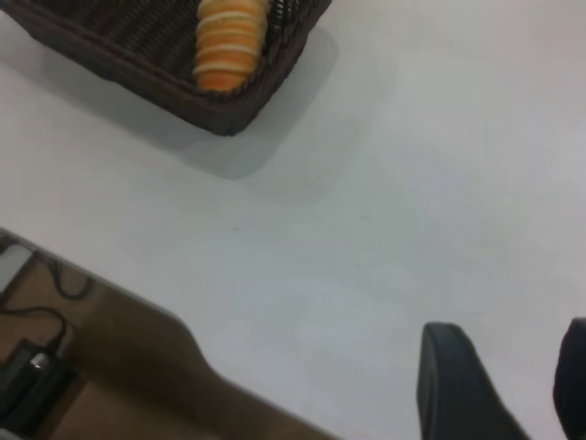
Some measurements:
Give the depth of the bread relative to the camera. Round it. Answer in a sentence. I'd say 45 centimeters.
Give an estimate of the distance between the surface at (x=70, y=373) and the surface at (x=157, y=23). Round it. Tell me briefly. About 97 centimeters apart.
